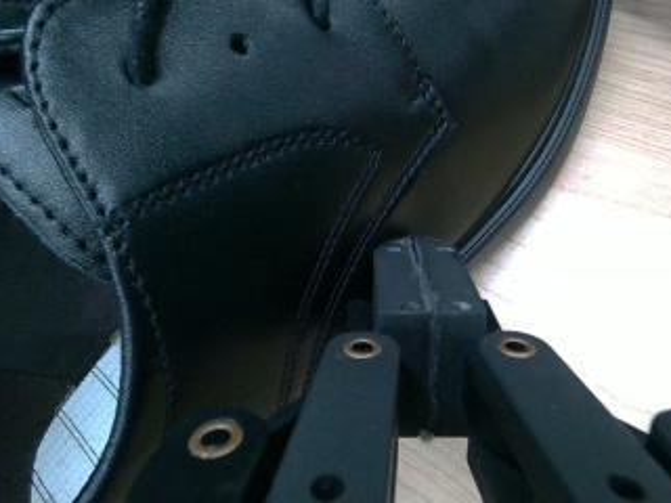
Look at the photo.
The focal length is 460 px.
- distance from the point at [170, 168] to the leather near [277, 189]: 1.7 centimetres
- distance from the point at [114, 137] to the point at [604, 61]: 14.5 centimetres
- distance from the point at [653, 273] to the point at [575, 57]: 6.2 centimetres
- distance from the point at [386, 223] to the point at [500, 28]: 4.7 centimetres
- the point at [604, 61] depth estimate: 13.9 centimetres
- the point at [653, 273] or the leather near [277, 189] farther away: the point at [653, 273]
